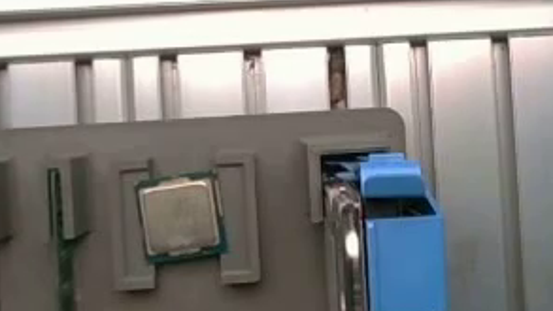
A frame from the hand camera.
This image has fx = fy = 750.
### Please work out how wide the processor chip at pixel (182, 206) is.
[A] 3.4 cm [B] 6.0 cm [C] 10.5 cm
[A]

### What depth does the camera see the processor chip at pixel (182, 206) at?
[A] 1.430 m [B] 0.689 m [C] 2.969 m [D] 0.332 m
[D]

